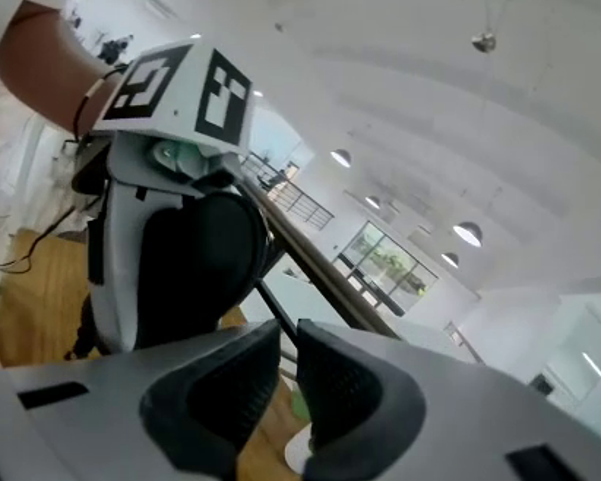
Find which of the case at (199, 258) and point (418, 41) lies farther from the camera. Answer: Point (418, 41), by depth.
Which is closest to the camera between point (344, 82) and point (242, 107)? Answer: It's point (242, 107).
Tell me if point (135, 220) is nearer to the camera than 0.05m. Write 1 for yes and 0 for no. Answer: 0
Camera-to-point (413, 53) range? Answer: Somewhere near 2.19m.
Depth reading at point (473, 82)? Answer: That's 1.94m.
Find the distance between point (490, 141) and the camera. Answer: I'd say 2.48m.
